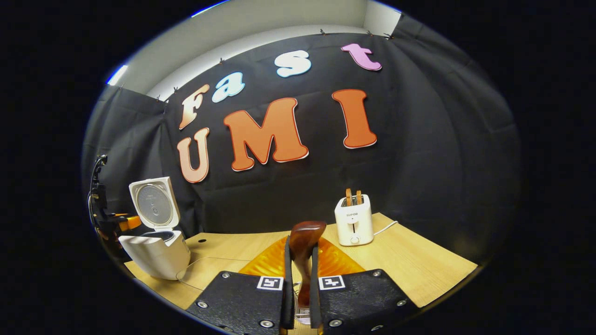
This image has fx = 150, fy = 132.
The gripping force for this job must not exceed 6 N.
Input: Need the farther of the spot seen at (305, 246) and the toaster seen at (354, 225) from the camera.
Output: Ranking the spot seen at (305, 246) and the toaster seen at (354, 225) by depth, the farther comes out as the toaster.
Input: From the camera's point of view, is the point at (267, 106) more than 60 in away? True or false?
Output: false
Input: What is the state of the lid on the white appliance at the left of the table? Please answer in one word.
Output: Open
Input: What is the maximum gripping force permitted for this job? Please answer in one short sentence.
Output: The maximum permitted gripping force is 6 N.
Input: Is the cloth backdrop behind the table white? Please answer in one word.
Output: No
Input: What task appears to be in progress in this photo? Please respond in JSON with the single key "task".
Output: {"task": "handling a dark brown object with a gripper at a table with kitchen appliances"}
